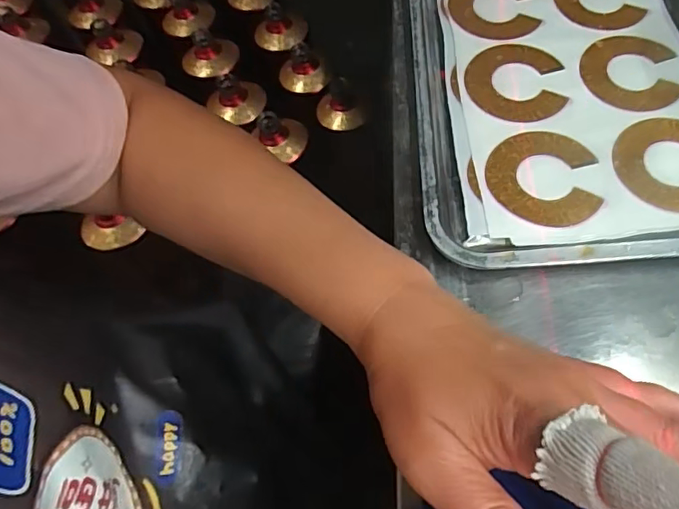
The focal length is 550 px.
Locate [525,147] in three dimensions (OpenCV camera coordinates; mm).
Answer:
(138, -80, 382)

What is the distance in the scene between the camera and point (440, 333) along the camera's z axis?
0.225 m

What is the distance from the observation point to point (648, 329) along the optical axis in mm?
310

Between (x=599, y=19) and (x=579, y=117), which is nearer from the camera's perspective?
(x=579, y=117)

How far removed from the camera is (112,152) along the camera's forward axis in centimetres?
31.8

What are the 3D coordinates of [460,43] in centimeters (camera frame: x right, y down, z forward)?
(10.2, -17.7, 43.6)

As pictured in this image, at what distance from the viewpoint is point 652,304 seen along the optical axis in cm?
31.5

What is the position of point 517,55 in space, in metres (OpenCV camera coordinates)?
(0.148, -0.166, 0.426)

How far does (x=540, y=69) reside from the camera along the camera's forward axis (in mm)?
415

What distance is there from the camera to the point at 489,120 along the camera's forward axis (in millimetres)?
400

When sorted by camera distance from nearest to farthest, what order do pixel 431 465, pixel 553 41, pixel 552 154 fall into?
1. pixel 431 465
2. pixel 552 154
3. pixel 553 41

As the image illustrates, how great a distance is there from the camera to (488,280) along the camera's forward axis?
34.0 cm

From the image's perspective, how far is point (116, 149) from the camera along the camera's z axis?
1.053ft

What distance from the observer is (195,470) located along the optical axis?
1.041 ft

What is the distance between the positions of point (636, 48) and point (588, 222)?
188 millimetres

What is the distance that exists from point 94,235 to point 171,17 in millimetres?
351

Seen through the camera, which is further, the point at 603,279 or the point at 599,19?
the point at 599,19

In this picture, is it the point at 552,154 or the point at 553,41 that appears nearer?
the point at 552,154

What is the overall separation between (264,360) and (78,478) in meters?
0.217

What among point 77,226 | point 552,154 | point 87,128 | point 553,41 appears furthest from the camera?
point 77,226

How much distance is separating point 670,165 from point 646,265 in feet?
0.280

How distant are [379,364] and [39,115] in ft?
0.624

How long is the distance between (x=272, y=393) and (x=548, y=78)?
0.333m
